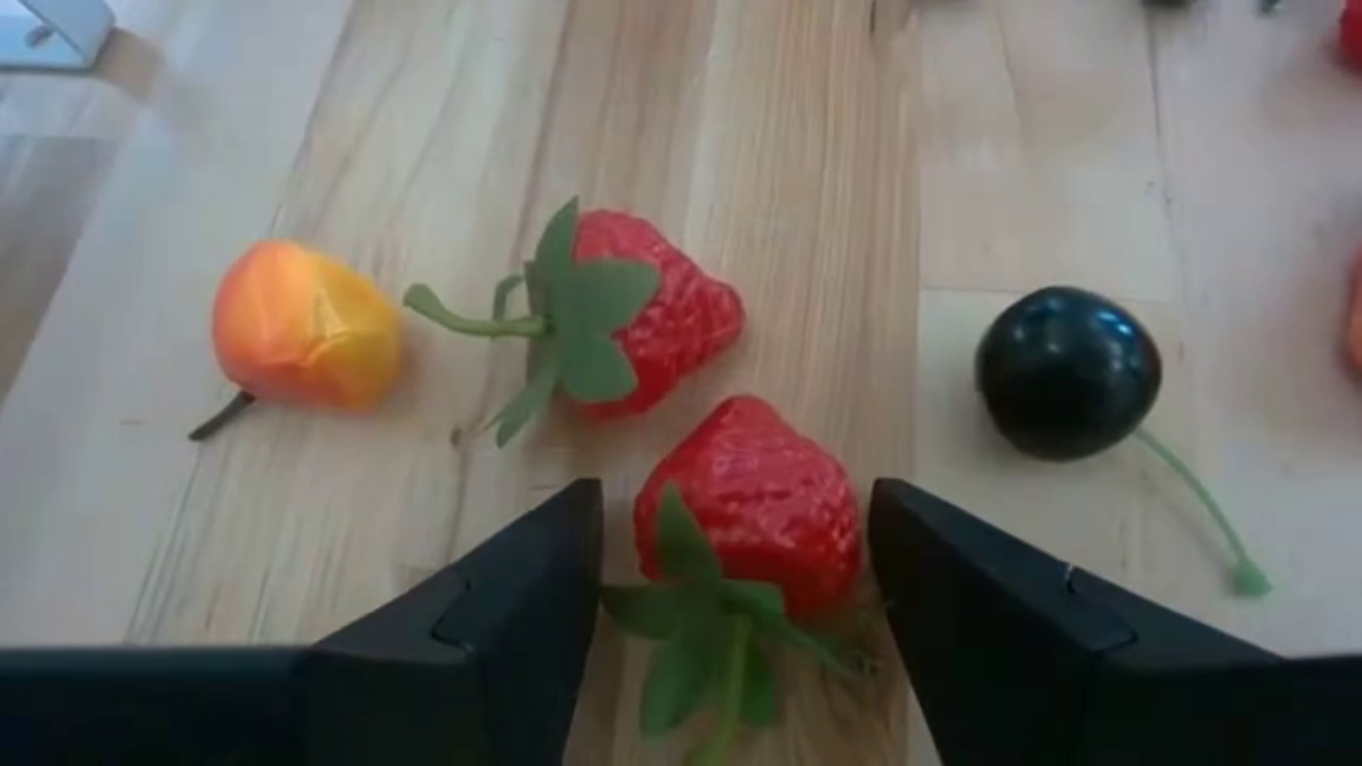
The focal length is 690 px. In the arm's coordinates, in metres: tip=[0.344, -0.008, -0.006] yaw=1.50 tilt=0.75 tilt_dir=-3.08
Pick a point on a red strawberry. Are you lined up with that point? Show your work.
Red strawberry: at (758, 479)
Where the gripper would land if lowered straight down: (749, 510)
Offset right in the picture ≈ 0.002 m
Offset up in the picture ≈ -0.001 m
Picture right, in the arm's axes = (cos(yaw), sin(yaw)) = (cos(1.50), sin(1.50)) = (0.071, 0.997)
Picture up, in the arm's axes = (-sin(yaw), cos(yaw)) = (-0.997, 0.071)
Move = offset right × picture right + offset up × picture up = 0.002 × (0.071, 0.997) + (-0.001) × (-0.997, 0.071) = (0.001, 0.002) m
Target = tip + move = (0.344, -0.008) + (0.001, 0.002) = (0.345, -0.006) m
Length of the move = √(0.001² + 0.002²) = 0.002 m
Lined up (within 0.02 m)? 0.002 < 0.02, so yes
